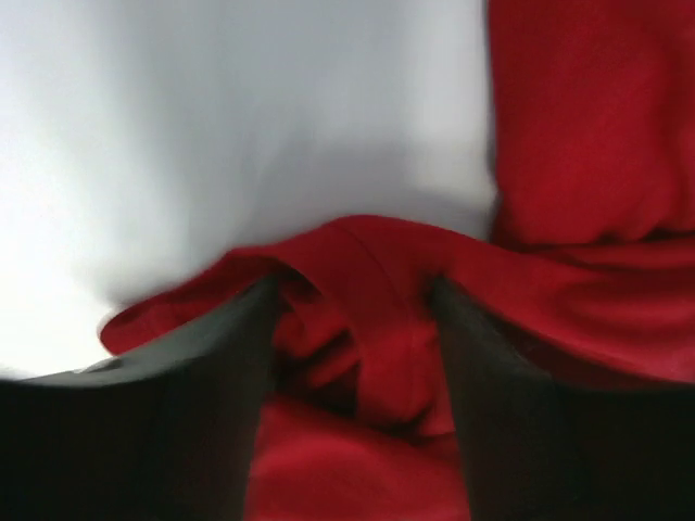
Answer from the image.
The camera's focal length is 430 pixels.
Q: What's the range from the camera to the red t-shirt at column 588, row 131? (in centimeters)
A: approx. 13.7cm
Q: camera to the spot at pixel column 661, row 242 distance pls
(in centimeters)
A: approx. 14.9cm
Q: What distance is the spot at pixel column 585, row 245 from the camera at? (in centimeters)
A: approx. 15.4cm
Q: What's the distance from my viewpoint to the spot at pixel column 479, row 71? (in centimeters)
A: approx. 13.6cm
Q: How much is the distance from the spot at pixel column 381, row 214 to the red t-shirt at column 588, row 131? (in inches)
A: approx. 3.0in
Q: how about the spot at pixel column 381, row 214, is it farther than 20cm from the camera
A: nope
